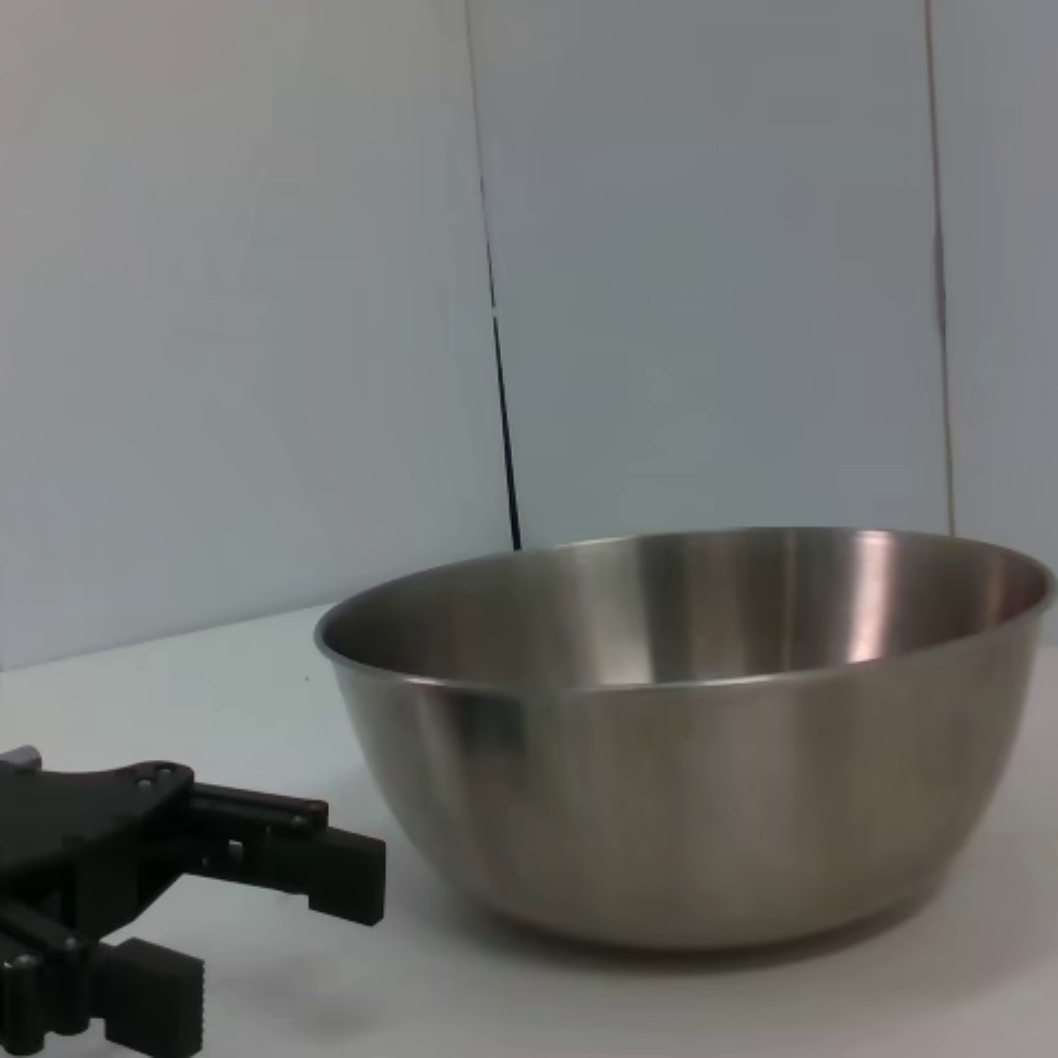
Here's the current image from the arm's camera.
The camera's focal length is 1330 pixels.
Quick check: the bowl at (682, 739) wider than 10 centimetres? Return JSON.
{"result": true}
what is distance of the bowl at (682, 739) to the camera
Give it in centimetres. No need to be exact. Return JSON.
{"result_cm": 35}
